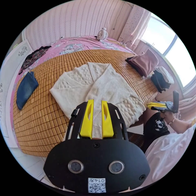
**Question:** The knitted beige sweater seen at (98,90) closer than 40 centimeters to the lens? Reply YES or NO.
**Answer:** YES.

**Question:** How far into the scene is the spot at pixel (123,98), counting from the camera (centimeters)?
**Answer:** 32.2 centimeters.

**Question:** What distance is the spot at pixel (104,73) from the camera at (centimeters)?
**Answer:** 37.8 centimeters.

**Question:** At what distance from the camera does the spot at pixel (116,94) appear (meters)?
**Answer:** 0.326 meters.

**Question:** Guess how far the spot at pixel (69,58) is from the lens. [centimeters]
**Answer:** 40.1 centimeters.

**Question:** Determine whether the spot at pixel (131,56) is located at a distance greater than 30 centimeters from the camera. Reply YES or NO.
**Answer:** YES.

